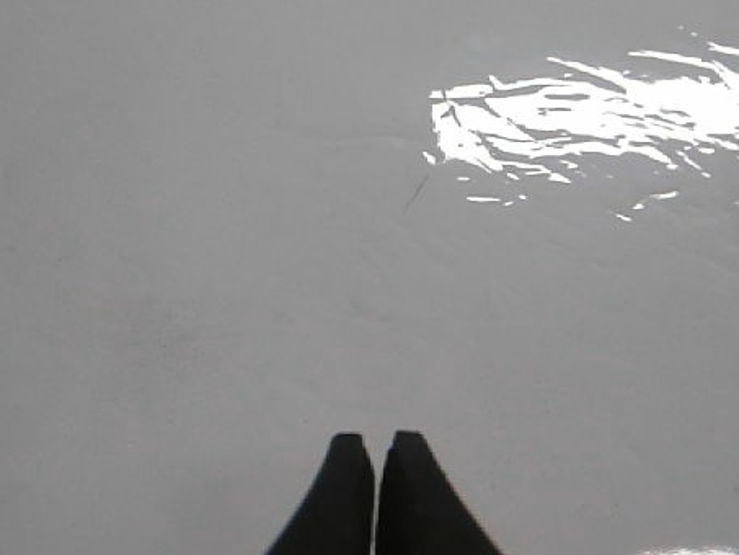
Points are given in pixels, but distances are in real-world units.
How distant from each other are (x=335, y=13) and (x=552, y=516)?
19.8cm

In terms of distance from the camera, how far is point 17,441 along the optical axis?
25.9 centimetres

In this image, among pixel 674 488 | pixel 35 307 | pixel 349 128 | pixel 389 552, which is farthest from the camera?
pixel 349 128

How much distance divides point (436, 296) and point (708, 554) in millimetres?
114

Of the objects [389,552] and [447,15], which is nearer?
[389,552]

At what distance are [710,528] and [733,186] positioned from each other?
0.116 meters

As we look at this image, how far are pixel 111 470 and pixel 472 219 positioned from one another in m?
0.145

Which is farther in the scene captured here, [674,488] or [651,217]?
[651,217]

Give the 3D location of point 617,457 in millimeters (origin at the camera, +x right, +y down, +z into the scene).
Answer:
(78, 57, 254)

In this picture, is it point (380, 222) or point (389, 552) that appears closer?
point (389, 552)

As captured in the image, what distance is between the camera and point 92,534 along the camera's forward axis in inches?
9.84

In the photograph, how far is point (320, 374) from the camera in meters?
0.265

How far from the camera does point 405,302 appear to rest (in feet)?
0.894

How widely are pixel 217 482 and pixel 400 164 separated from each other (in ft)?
0.412

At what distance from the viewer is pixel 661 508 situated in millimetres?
249

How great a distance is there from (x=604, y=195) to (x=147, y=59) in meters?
0.177

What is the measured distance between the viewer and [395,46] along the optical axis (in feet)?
1.003

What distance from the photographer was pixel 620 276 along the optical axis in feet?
0.898

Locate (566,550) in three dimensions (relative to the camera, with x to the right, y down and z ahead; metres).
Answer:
(0.060, 0.083, 0.246)

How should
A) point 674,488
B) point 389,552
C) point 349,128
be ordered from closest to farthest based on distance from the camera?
1. point 389,552
2. point 674,488
3. point 349,128

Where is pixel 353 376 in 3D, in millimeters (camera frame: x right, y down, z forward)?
(-5, 32, 265)

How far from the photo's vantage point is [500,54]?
30.3cm

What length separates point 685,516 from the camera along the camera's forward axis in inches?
9.77
